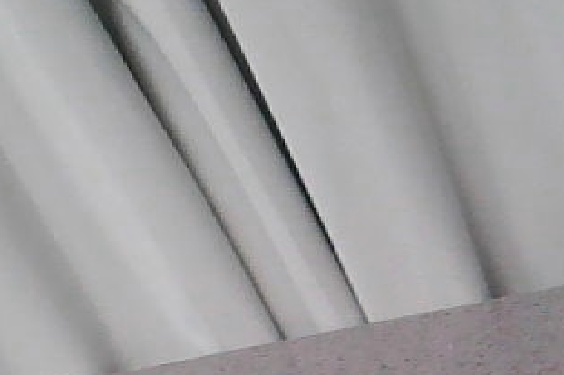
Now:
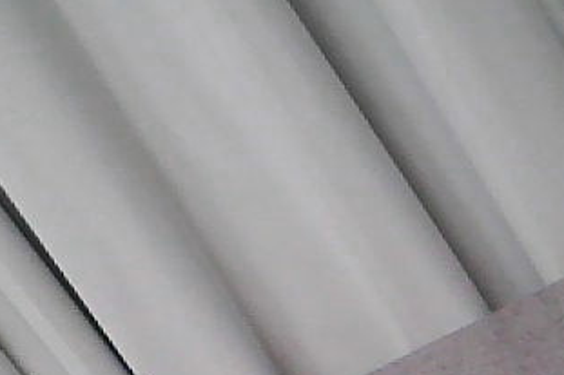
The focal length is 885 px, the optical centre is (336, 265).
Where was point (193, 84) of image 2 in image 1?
out of view
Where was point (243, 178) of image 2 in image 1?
[493, 33]
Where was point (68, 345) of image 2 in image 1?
[259, 182]
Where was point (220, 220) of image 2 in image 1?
[452, 74]
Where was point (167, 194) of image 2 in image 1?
[399, 35]
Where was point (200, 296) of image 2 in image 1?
[413, 159]
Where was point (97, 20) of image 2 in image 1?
out of view
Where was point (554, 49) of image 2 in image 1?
out of view
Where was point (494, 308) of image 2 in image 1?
out of view
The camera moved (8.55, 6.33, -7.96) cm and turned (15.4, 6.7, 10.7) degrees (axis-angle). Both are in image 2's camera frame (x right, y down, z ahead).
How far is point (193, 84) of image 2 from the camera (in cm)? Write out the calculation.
Match in image 1: out of view, so can't triangulate
Depth ≈ 64.1 cm
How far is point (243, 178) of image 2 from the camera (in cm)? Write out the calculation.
Match in image 1: (493, 33)
Lens distortion: small
Without the rotation = (493, 33) rotated by (-15.4, -6.7, -10.7) degrees = (362, 262)
Shift in x = 362 - 243 = 119 px
Pixels from centre = 362 - 336 = 26 px
Depth = (focal length * move right - pixels from centre * move ahead) / shift = (885 * 8.55 - 26 * (-7.96)) / 119 = (7566.75 - (-206.96)) / 119 = 7773.71 / 119 = 65.3 cm
